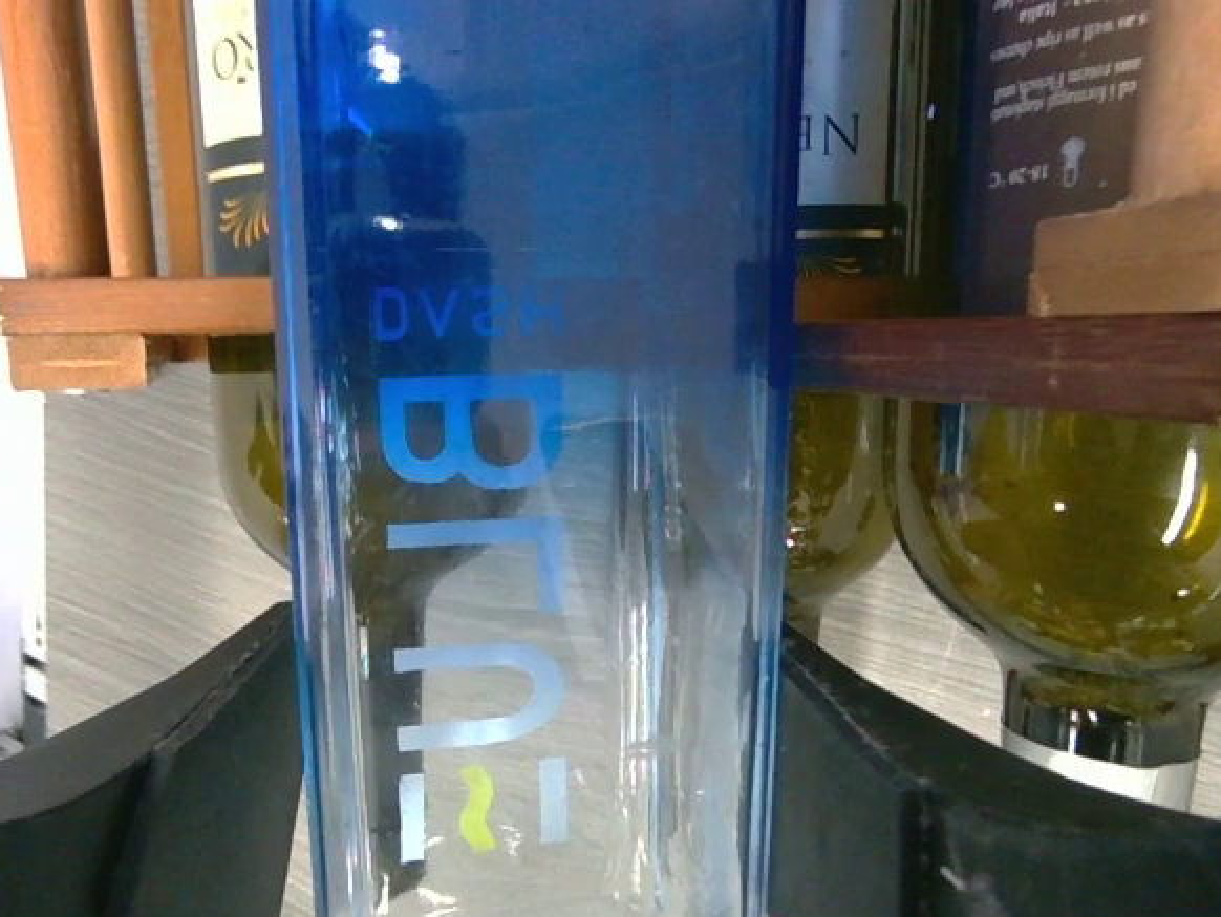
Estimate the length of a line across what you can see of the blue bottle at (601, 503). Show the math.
True size ≈ 5.9 cm
Endpoints: (290, 503), (783, 503)
Apparent size = 783 - 290 = 493 px
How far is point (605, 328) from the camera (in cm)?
10.3
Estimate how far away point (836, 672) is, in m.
0.109
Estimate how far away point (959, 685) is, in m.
0.307
